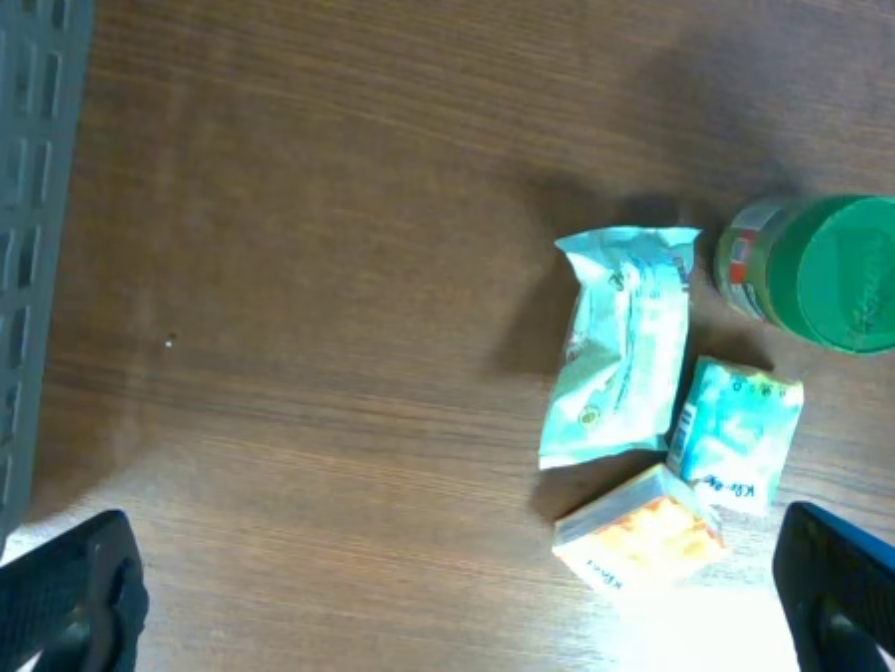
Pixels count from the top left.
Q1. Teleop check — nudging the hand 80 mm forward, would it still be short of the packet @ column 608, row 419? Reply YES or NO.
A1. YES

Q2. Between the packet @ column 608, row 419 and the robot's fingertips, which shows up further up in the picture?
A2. In the picture, the packet @ column 608, row 419 appears further up.

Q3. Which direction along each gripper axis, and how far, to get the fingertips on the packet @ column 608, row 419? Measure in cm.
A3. Move the gripper 7.2 cm to the right, 11.4 cm down and 19.2 cm forward.

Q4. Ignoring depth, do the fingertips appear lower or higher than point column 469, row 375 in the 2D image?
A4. In the 2D image, the fingertips appear lower than point column 469, row 375.

